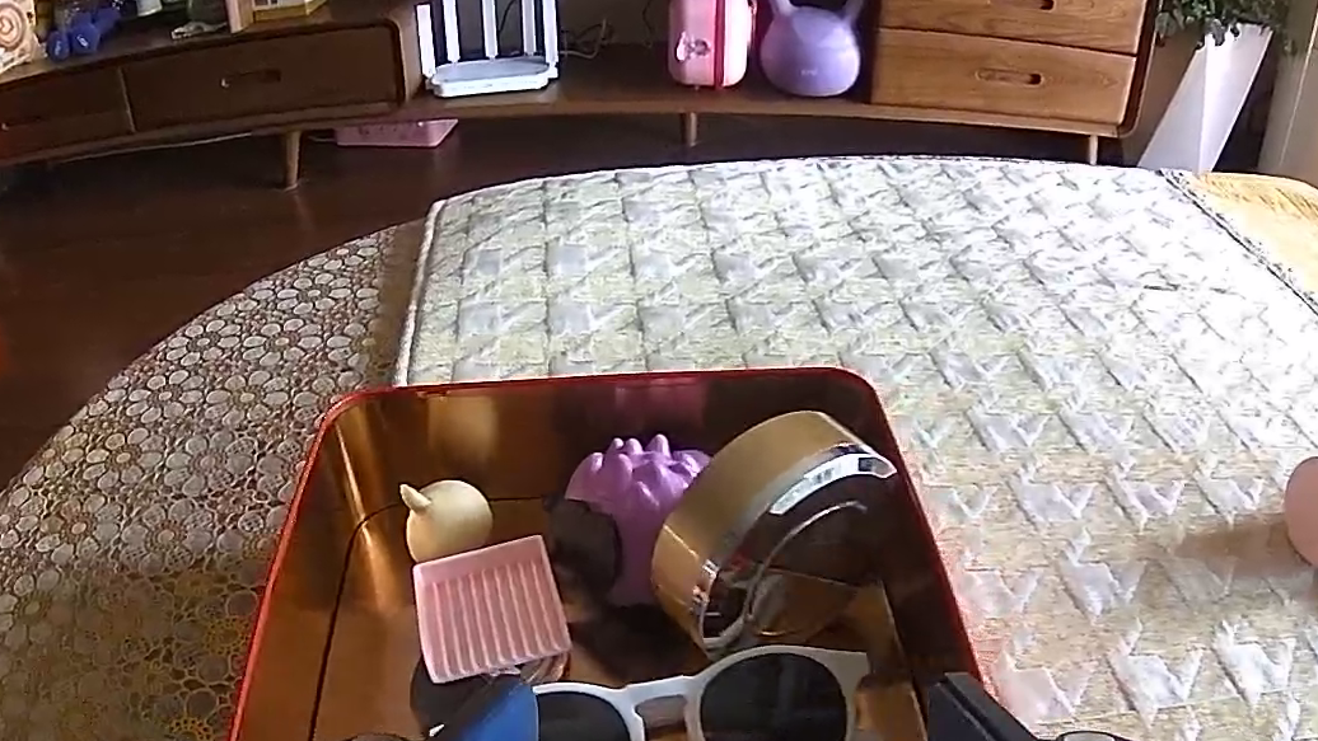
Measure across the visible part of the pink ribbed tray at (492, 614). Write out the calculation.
Actual size ≈ 4.3 cm
Opposite edges: (418, 627), (558, 592)
Apparent size = √((558 − 418)² + (627 − 592)²) = 144 px
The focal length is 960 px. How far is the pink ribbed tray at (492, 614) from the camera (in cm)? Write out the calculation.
Distance = focal length × actual size / apparent size = 960 × 4.3 / 144 = 28.7 cm
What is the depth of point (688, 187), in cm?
53.7
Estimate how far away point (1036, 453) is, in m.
0.386
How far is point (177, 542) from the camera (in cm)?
33.3
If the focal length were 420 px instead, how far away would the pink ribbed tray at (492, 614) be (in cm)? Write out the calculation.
Distance = focal length × actual size / apparent size = 420 × 4.3 / 144 = 12.5 cm
